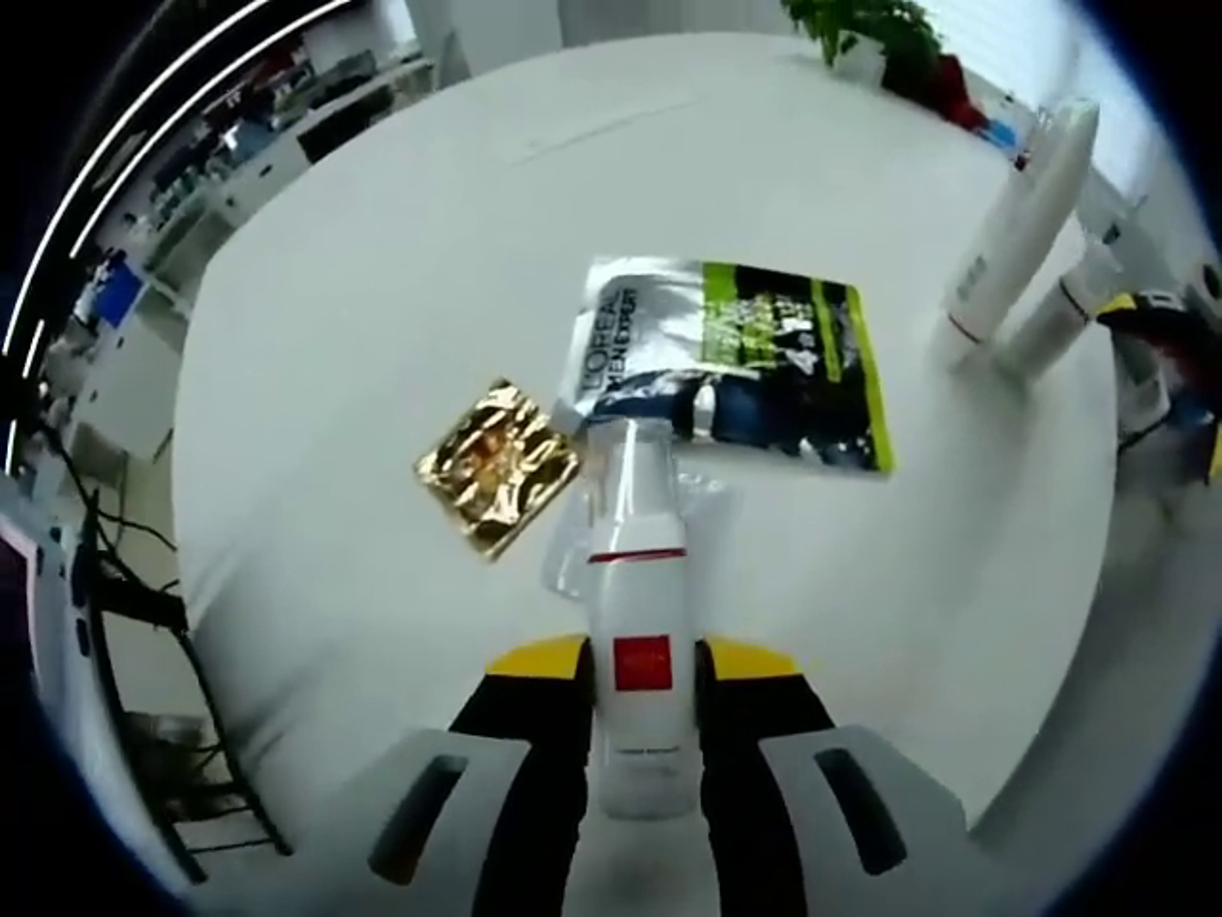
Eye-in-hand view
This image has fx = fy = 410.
Which is the closer of the two, the small white bottle at (642, 629) or the gold packet? Use a full sentence.
Of the small white bottle at (642, 629) and the gold packet, the camera is closer to the small white bottle.
I'd like to know the width of the gold packet. [cm] Use a full sentence.
The gold packet measures 6.3 centimeters across.
